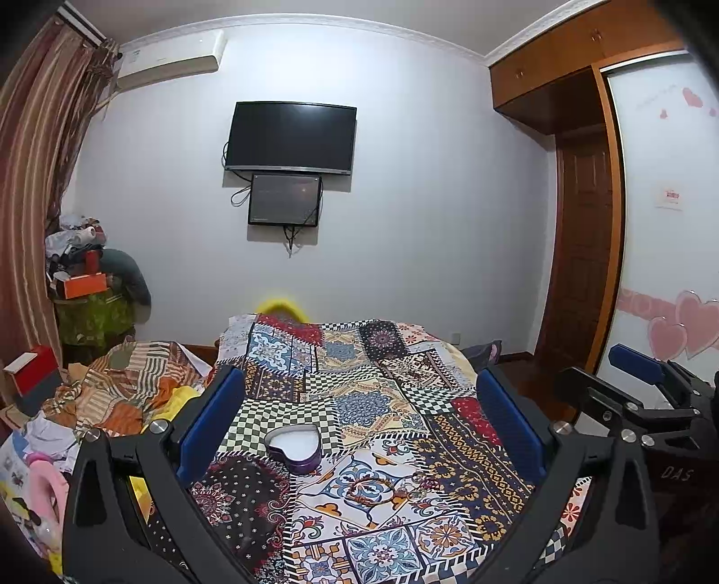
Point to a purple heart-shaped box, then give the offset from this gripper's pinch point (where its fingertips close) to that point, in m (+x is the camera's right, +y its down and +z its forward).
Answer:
(294,449), offset (-0.108, 0.230, 0.261)

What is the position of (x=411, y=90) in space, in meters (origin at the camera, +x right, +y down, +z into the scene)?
(0.343, -1.320, 1.459)

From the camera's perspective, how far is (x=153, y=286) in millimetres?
1382

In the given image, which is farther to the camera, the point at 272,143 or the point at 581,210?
the point at 581,210

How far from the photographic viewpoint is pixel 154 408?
63.9 centimetres

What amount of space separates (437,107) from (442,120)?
0.10m

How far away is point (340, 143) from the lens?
1.40m

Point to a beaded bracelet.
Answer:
(366, 491)

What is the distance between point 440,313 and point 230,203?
1.51 meters

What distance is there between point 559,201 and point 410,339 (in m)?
1.87

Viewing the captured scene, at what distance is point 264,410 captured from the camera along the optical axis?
50.5 centimetres

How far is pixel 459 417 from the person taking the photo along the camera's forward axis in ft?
1.67

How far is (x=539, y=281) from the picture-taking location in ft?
6.48

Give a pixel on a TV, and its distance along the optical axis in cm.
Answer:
(291, 137), 133.7 cm

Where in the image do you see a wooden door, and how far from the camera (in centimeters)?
[579,252], 156.4 centimeters

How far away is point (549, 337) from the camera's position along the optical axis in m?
1.84

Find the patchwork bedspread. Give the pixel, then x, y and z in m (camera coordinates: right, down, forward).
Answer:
(467, 458), at (0.176, 0.277, 0.365)

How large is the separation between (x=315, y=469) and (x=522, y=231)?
6.937ft

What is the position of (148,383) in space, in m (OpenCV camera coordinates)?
(-0.770, 0.343, 0.742)

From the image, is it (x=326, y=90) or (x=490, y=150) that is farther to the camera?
(x=490, y=150)

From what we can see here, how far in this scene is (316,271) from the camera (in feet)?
5.24

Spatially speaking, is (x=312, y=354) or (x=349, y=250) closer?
(x=312, y=354)
